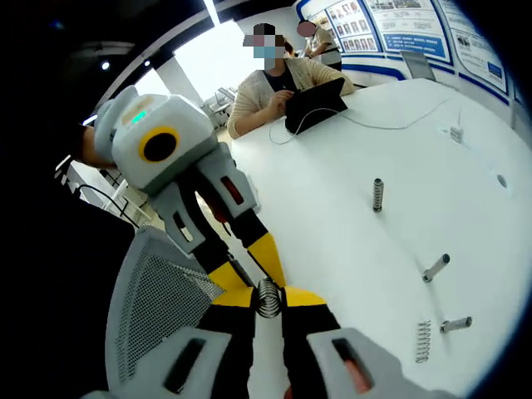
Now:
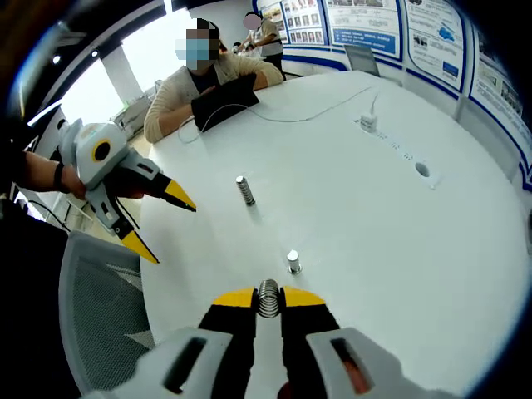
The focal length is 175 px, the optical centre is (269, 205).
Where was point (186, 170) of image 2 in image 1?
[287, 172]
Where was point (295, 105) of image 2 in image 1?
[386, 113]
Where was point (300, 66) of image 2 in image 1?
[358, 75]
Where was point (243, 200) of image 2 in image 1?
[371, 205]
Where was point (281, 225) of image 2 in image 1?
[410, 233]
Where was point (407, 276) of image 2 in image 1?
out of view
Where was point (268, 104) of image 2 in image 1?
[358, 110]
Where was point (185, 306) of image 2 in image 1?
hidden
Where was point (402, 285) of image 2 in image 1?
out of view
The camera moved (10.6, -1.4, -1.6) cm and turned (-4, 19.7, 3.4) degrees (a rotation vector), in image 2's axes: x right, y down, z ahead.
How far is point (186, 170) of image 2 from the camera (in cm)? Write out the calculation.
Same point in image 1: (287, 172)
Lens distortion: too large to triangulate
Depth by eye ≈ 38.4 cm
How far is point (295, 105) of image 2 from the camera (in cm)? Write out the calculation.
Same point in image 1: (386, 113)
Lens distortion: too large to triangulate
Depth by eye ≈ 47.5 cm
